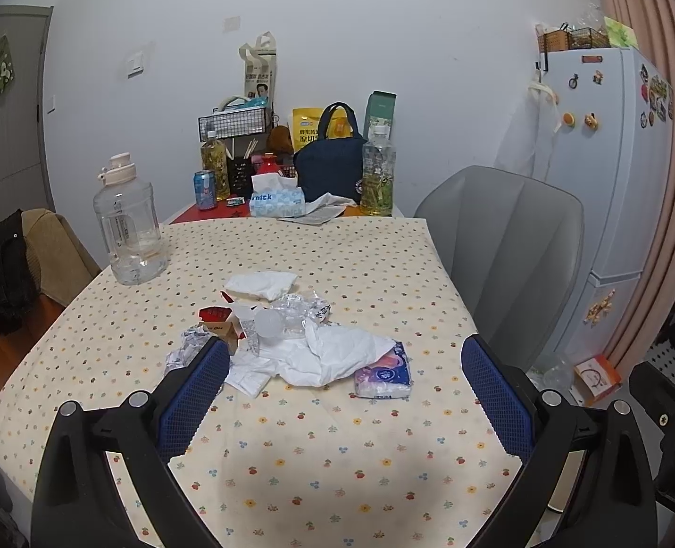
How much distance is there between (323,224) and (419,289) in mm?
303

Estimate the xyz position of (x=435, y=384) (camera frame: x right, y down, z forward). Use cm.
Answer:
(10.4, 11.9, 28.2)

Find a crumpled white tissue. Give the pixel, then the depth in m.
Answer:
(334, 354), 0.283 m

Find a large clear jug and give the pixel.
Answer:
(129,224)

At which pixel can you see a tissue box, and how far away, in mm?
(278, 201), 681 mm

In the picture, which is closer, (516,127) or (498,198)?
(498,198)

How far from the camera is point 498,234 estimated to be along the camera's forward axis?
2.120 ft

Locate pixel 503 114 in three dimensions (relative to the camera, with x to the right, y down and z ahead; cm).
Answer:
(70.6, -66.8, 95.1)

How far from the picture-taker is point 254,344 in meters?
0.313

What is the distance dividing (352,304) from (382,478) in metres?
0.248

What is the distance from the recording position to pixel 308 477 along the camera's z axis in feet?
0.646

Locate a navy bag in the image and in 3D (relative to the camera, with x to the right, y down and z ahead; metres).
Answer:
(329, 163), at (-0.021, -0.300, 0.749)

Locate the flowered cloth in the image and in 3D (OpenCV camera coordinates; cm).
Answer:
[296,451], at (-3.6, 15.6, 21.9)

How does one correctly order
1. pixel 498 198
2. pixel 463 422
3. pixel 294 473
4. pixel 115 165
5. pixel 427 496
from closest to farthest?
pixel 427 496 < pixel 294 473 < pixel 463 422 < pixel 115 165 < pixel 498 198

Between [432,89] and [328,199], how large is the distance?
2.195ft

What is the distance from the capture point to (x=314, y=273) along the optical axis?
1.574ft

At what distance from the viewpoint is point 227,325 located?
1.033 feet

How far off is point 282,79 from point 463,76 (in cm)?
72.0

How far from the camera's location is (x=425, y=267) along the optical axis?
50.3 centimetres

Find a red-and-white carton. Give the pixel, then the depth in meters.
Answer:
(219, 321), 0.320 meters

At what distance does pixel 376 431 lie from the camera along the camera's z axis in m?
0.237

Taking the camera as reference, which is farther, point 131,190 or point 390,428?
point 131,190

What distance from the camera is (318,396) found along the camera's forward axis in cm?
27.5
